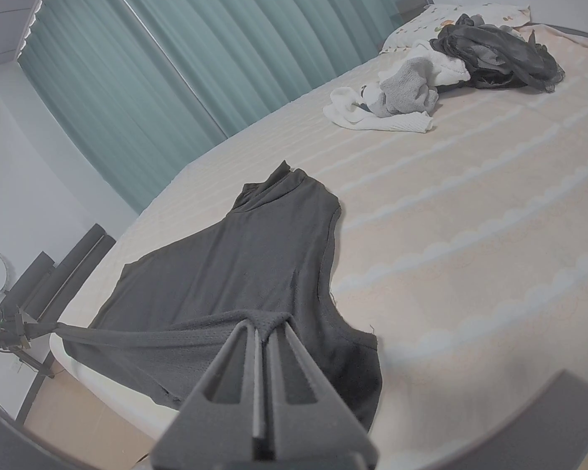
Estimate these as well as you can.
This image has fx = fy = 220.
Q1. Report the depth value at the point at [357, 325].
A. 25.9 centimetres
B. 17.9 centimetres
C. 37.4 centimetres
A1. B

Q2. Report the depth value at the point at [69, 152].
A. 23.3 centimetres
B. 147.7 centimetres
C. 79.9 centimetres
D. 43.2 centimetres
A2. B

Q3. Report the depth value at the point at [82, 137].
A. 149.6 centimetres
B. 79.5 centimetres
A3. A

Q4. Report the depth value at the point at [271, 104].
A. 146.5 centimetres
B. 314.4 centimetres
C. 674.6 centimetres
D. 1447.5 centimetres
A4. A

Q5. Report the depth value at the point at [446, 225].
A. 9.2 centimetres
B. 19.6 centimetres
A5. B

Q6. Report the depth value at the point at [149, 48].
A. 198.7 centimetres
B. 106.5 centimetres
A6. B

